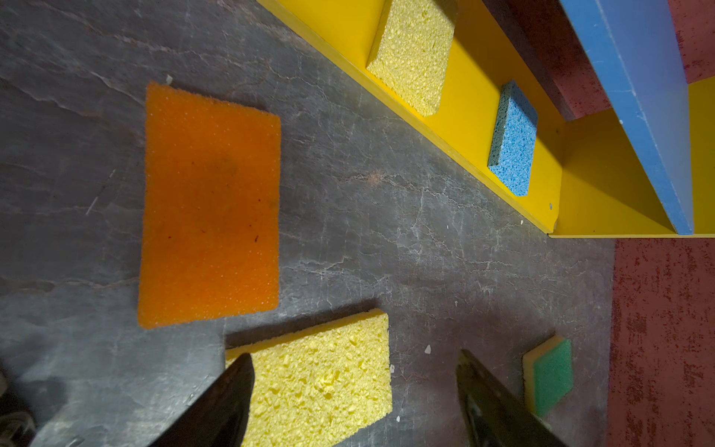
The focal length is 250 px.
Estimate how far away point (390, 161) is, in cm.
23.9
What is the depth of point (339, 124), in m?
0.210
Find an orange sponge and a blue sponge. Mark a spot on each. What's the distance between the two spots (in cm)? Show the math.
Orange sponge: pixel (209, 241), depth: about 13.7 cm
Blue sponge: pixel (515, 131), depth: about 31.8 cm
Offset in the image plane: about 30.6 cm
Depth offset = 31.8 - 13.7 = 18.1 cm
Distance = sqrt(offset in the image plane^2 + depth offset^2) = sqrt(30.6^2 + 18.1^2) = 35.6 cm
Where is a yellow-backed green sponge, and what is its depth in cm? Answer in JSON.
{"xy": [547, 360], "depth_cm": 35.3}
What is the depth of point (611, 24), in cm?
13.6
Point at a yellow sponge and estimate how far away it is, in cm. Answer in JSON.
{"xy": [408, 58], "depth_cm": 21.8}
